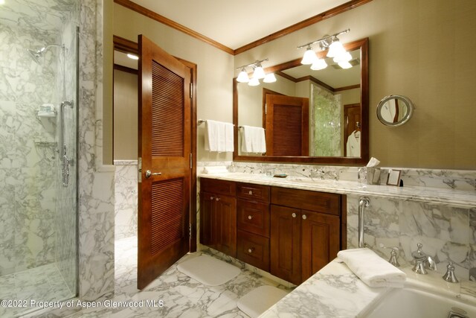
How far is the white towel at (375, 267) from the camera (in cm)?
100.5
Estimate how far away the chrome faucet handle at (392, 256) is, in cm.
123.1
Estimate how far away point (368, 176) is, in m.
1.736
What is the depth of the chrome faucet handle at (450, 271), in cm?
104.9
